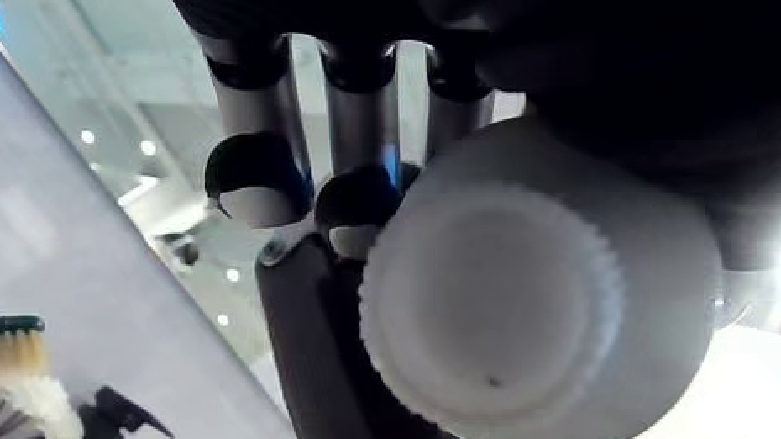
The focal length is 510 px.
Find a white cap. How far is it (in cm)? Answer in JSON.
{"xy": [536, 308], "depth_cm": 7.3}
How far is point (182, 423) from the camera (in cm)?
66.9
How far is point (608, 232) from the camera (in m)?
0.070
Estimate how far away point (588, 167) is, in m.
0.071
